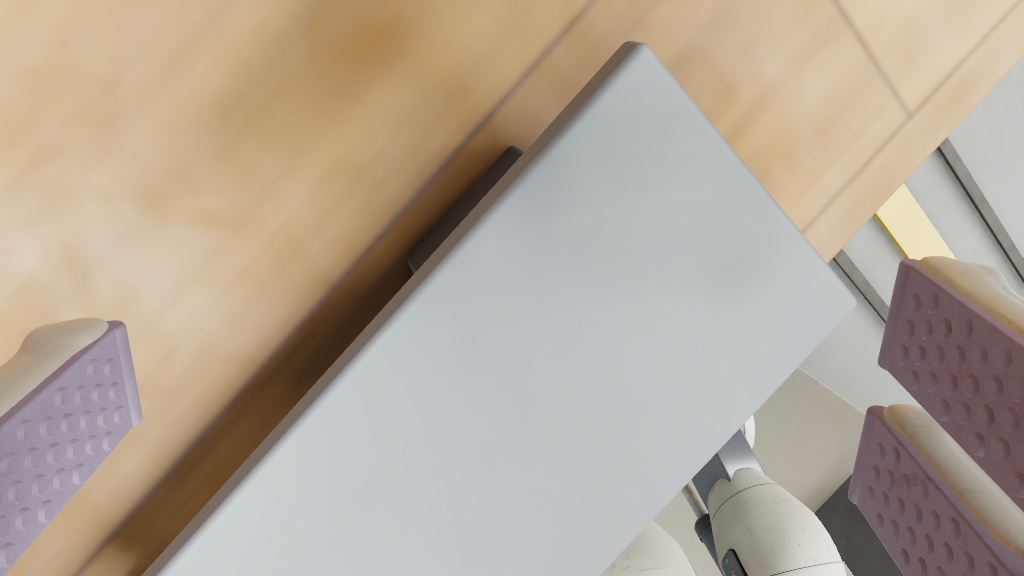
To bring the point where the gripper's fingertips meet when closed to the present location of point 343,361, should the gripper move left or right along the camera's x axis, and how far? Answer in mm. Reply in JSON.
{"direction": "left", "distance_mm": 37}

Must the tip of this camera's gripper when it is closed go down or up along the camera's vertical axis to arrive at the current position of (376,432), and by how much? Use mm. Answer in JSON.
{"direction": "down", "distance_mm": 19}

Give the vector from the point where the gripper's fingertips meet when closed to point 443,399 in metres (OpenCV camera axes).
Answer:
(-0.015, 0.012, 0.056)

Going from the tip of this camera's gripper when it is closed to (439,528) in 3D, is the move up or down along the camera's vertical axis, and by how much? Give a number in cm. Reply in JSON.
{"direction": "down", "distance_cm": 4.6}

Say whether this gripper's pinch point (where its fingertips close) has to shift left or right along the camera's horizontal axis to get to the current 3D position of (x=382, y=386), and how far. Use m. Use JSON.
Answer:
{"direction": "left", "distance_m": 0.028}

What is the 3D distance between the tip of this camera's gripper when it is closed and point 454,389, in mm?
59

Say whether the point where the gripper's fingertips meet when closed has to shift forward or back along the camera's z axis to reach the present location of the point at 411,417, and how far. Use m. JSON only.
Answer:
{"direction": "forward", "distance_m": 0.056}

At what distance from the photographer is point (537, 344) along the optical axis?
0.189 metres

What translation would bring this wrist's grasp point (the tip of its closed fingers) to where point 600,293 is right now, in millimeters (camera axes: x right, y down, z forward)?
(22, -13, 60)

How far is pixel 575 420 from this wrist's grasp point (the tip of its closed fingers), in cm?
7.5

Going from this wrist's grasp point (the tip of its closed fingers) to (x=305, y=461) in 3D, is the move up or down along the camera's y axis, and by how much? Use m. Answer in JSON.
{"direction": "down", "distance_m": 0.025}

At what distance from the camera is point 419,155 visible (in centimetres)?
23.9

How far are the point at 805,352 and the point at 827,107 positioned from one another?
107 millimetres

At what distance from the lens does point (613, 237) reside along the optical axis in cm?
18.5

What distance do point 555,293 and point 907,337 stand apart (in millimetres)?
84

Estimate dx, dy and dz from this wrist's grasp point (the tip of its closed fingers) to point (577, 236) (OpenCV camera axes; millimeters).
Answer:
(16, -26, 52)

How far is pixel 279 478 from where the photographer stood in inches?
7.09

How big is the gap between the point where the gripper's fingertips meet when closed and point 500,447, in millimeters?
71

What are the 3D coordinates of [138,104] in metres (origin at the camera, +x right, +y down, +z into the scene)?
(-0.100, -0.049, 0.211)
